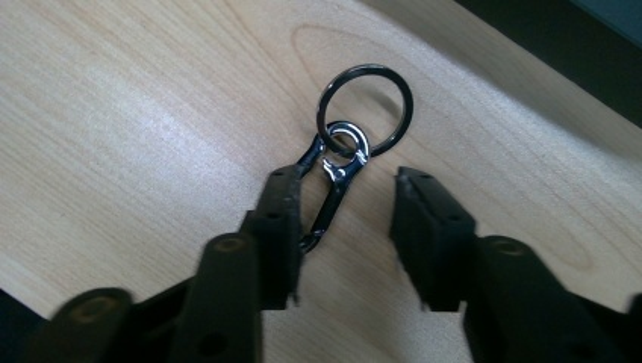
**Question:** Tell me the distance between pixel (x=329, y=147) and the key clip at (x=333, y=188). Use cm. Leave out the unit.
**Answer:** 1.3

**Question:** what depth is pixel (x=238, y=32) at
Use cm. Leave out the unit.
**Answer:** 10.7

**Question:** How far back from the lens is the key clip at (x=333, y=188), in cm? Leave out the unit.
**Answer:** 10.7

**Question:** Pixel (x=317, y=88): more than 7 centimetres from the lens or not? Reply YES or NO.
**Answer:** YES

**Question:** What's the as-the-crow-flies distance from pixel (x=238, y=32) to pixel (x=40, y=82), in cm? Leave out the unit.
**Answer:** 7.2

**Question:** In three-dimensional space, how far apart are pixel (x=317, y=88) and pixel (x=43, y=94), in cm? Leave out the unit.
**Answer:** 9.6

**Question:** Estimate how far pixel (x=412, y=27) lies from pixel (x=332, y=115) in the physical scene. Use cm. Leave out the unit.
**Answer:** 3.7

